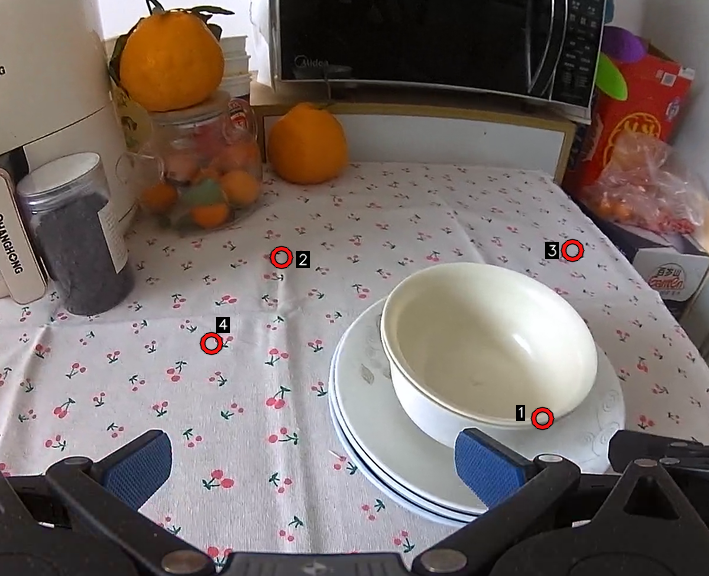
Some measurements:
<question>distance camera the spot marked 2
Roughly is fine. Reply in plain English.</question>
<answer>It's 16 inches away.</answer>
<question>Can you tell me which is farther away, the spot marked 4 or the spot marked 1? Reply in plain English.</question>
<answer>The more distant is the spot marked 4.</answer>
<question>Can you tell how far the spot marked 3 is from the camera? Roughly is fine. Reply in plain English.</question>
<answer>That's 18 inches.</answer>
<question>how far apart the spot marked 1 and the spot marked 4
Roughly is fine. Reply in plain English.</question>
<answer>I'd say 9 inches.</answer>
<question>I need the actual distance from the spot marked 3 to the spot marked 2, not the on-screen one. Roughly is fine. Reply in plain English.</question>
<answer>Approximately 13 inches.</answer>
